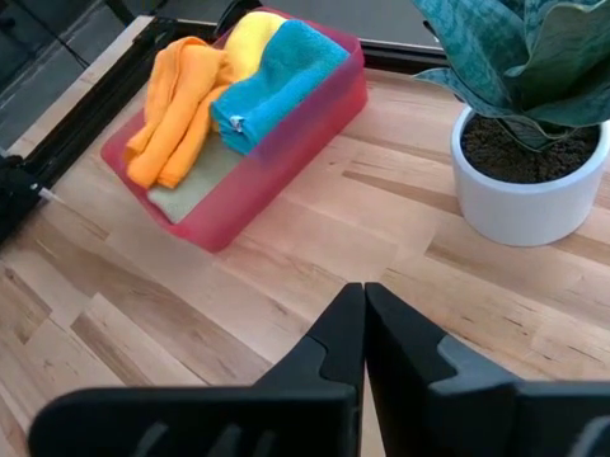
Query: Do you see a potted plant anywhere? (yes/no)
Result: Yes.
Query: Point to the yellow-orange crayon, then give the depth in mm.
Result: Not in view.
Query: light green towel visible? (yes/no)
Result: Yes.
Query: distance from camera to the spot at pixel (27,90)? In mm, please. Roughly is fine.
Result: About 3343 millimetres.
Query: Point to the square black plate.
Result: No square black plate in this image.
